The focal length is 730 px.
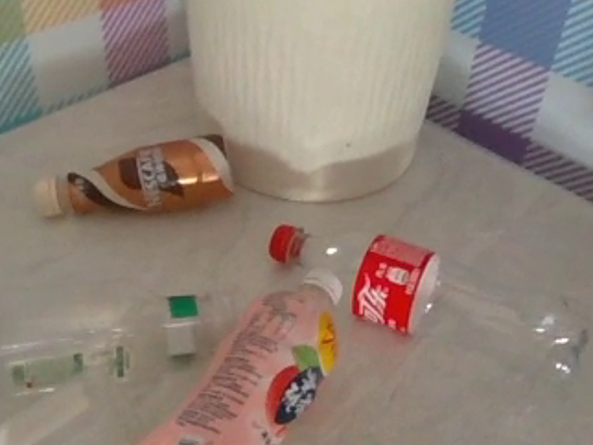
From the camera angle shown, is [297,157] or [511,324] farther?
[297,157]

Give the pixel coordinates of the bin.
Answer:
[319, 48]

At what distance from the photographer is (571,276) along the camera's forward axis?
0.61 meters

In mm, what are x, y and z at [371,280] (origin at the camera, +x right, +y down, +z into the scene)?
(54, 41, 529)

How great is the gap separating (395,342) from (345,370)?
0.05m

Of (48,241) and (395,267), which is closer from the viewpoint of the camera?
(395,267)

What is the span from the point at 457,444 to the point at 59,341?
0.27 meters

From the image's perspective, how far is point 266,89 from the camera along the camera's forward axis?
0.58m

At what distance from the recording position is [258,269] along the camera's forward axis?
59.5cm

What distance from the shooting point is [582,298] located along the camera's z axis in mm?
594

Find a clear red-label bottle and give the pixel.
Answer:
(396, 282)

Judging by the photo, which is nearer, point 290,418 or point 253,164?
point 290,418

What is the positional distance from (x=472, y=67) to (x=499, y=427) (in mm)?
433

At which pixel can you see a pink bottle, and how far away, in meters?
(236, 423), 0.420 meters

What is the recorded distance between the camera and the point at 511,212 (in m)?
0.67

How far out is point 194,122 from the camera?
2.459 ft

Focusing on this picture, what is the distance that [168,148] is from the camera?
2.014 feet

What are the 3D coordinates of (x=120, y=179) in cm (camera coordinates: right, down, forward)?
(-14.6, -3.7, 60.3)

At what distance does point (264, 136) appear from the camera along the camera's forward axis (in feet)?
2.03

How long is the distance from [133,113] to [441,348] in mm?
405
